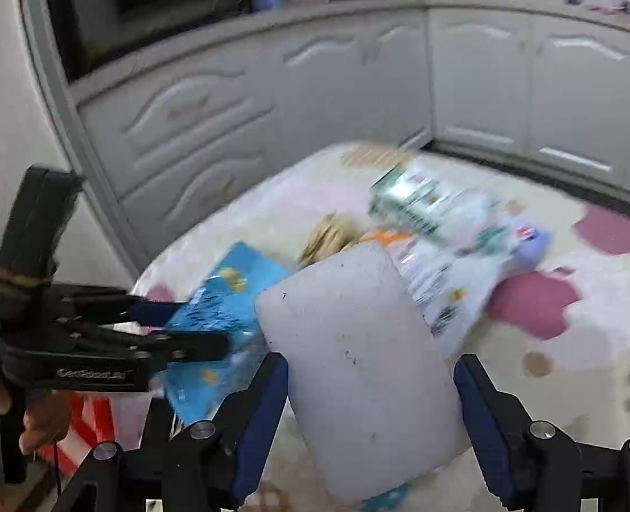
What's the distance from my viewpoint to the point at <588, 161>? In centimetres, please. 106.6
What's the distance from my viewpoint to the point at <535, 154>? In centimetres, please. 123.5
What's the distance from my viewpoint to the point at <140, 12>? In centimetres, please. 58.2
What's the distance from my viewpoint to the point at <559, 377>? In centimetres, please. 17.8
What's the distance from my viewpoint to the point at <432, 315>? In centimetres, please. 19.8
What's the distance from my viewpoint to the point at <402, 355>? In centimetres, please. 11.0
